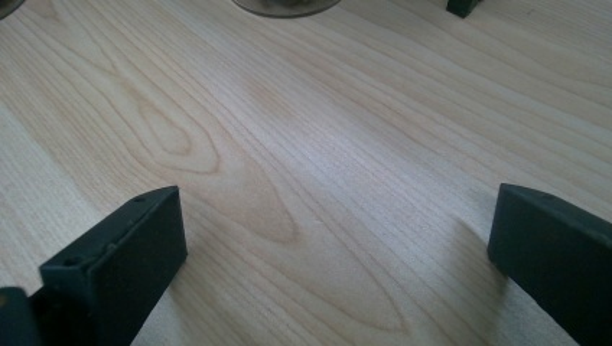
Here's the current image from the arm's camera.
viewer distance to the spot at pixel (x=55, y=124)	11.8 cm
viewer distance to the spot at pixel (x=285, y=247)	9.7 cm
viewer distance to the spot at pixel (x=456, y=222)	10.0 cm
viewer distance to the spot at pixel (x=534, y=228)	6.9 cm
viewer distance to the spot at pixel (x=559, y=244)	6.3 cm
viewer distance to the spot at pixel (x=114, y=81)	12.8 cm
